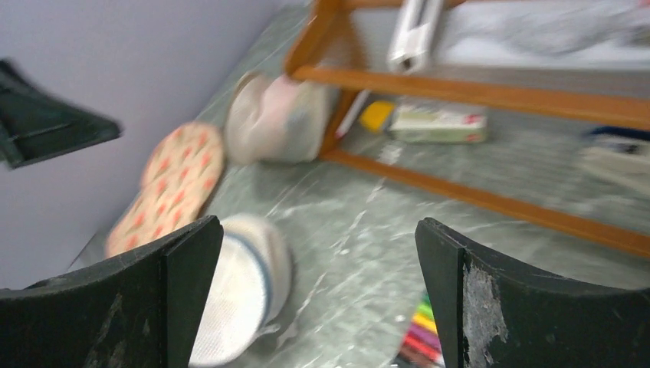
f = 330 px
Q: How far would I have to move to get from the spot at pixel [216, 39] to the bag seen at [247, 293] in a straight line (cm)?
A: 61.8
Q: In three-dimensional space, how far apart are the spot at pixel [418, 347] and the spot at pixel [402, 312] (cm)?
A: 4.3
Q: Which is the closer of the two, the bag seen at [247, 293] or the spot at pixel [428, 225]?
A: spot at pixel [428, 225]
Q: Depth check: is the spot at pixel [270, 93] in front of the spot at pixel [402, 312] from the camera's point of view?
A: No.
